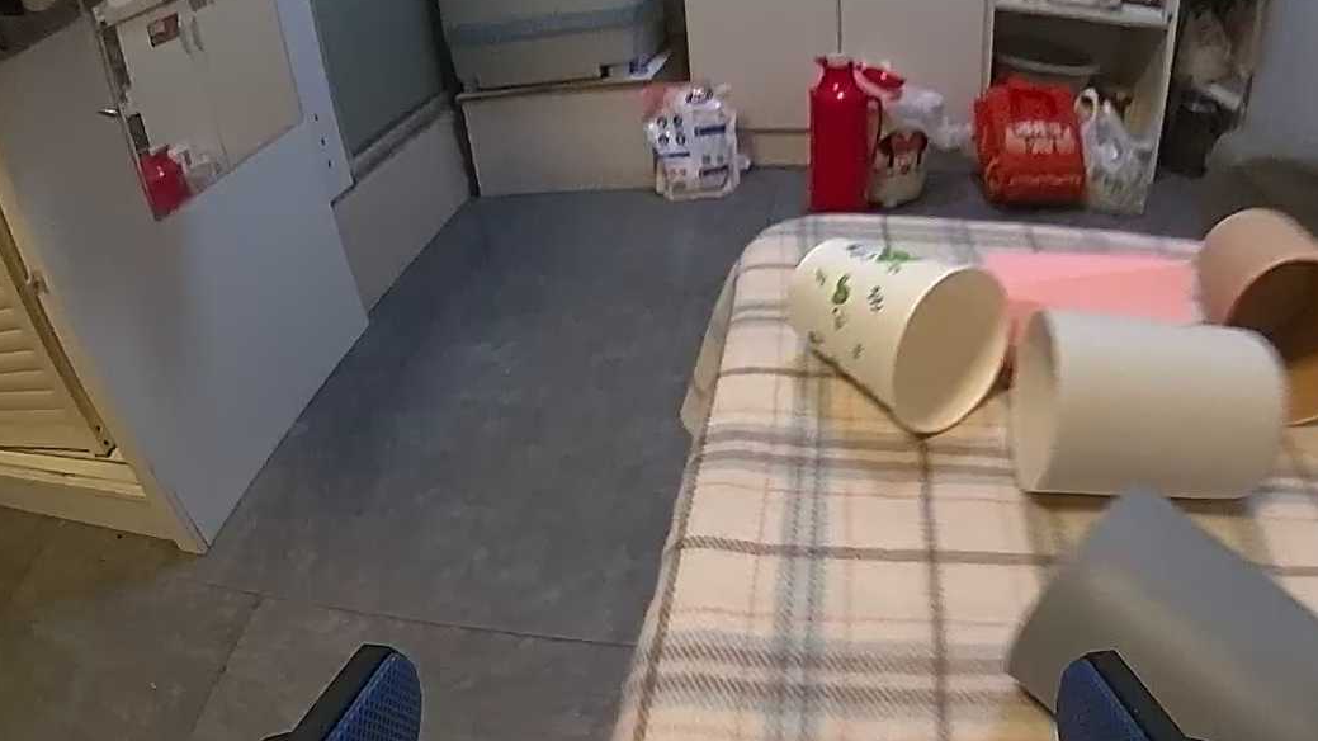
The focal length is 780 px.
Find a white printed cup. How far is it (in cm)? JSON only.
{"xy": [893, 334], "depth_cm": 29.0}
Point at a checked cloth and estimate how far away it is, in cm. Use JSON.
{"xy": [892, 707], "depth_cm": 23.1}
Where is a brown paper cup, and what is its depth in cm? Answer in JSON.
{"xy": [1286, 315], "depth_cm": 34.9}
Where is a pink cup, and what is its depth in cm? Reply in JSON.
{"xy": [1096, 283], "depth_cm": 31.2}
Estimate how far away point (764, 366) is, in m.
0.366
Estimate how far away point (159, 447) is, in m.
0.877
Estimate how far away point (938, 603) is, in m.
0.260
